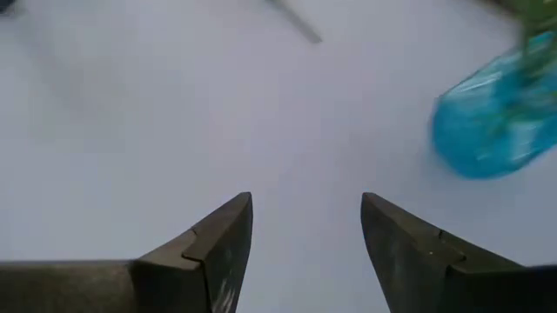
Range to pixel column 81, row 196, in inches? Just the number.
13
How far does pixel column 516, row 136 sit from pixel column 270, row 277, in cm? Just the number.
22
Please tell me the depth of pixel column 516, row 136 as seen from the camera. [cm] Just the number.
16
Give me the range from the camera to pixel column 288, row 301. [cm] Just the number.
25
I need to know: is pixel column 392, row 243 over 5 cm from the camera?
yep
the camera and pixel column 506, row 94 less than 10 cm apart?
nope
